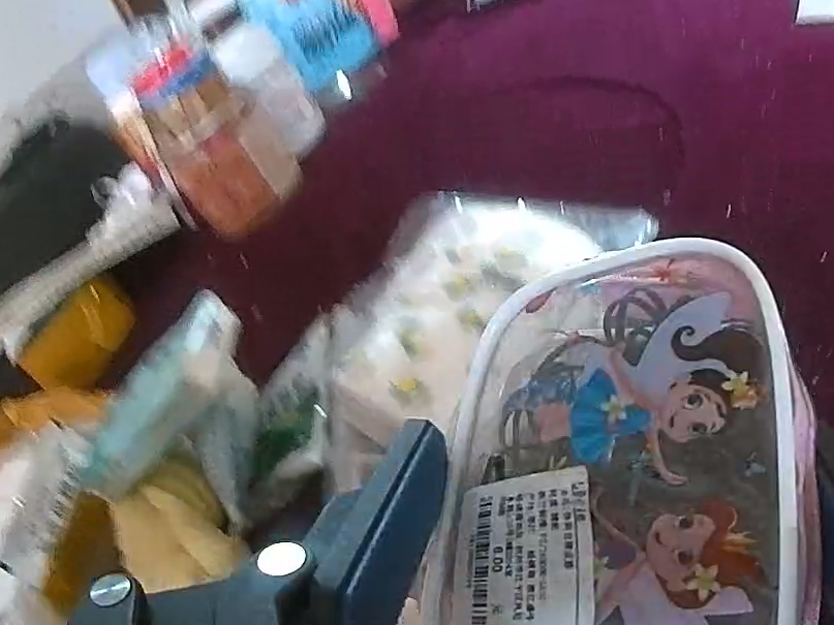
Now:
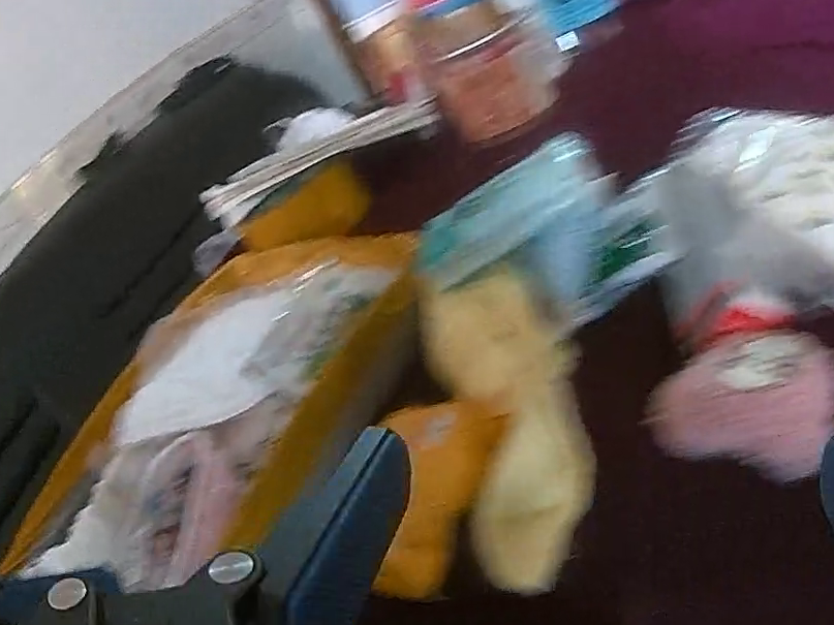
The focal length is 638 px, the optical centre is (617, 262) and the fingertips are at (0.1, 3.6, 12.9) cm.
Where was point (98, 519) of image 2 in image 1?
out of view
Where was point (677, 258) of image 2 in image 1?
[327, 458]
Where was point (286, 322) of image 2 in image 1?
[31, 499]
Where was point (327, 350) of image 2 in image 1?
[56, 541]
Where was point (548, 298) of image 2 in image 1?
[215, 499]
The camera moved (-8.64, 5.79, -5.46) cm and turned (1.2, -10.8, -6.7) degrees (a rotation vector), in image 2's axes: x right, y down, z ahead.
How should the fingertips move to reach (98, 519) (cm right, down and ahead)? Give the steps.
In image 1: out of view, so can't triangulate
Depth: about 20.5 cm
Right of the camera: about -24.2 cm
Down from the camera: about 12.0 cm
Offset = (right, down, depth) - fingertips = (-24.2, 12.0, 20.5) - (0.1, 3.6, 12.9) = (-24.3, 8.4, 7.6) cm
If I closed now, would that point be between the fingertips? no
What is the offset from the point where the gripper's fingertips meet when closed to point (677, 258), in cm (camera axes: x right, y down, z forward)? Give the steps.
In image 1: (327, 458)
Lens distortion: too large to triangulate
Depth: about 24.7 cm
Right of the camera = (x - centre x) * depth / focal length = (677 - 617) * 24.7 / 638 = 2.3 cm
Down from the camera = (y - centre y) * depth / focal length = (258 - 262) * 24.7 / 638 = -0.2 cm
Offset = (right, down, depth) - fingertips = (2.3, -0.2, 24.7) - (0.1, 3.6, 12.9) = (2.2, -3.8, 11.8) cm
If I closed now, would that point be between the fingertips? no
